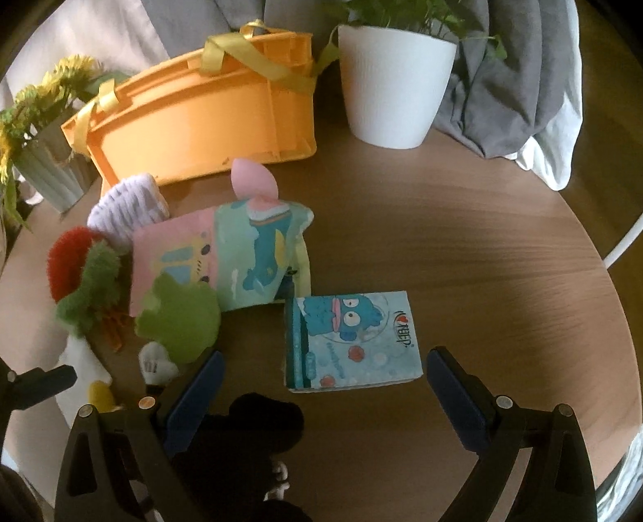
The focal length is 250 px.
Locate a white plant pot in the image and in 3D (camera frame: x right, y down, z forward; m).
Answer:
[393, 91], at (0.076, -0.184, 0.220)

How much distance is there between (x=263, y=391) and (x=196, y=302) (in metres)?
0.067

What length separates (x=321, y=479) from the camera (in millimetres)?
103

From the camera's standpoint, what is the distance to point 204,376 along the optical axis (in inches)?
3.36

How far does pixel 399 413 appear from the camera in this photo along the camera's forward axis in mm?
125

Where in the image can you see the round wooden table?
[464,248]

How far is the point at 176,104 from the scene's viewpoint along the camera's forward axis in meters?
0.181

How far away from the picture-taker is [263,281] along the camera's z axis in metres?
0.147

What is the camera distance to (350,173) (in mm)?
256

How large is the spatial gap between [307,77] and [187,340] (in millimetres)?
231

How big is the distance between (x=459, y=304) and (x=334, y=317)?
0.101 m

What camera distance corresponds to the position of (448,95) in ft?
1.054

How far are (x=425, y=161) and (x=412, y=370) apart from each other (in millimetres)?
253

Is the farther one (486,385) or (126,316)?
(126,316)

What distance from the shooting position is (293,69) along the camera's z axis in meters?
0.170

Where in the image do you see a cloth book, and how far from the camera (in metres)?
(223,256), 0.163 metres

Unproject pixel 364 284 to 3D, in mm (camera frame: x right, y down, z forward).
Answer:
(30, 17, 178)

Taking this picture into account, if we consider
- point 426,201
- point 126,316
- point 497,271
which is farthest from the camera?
point 426,201

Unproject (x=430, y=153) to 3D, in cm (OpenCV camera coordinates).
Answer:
(14.1, -14.2, 28.9)

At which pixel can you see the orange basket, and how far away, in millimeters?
[206,129], 215 millimeters

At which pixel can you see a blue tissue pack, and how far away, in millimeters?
(350, 340), 125 millimeters

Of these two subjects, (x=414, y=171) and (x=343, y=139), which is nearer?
(x=414, y=171)
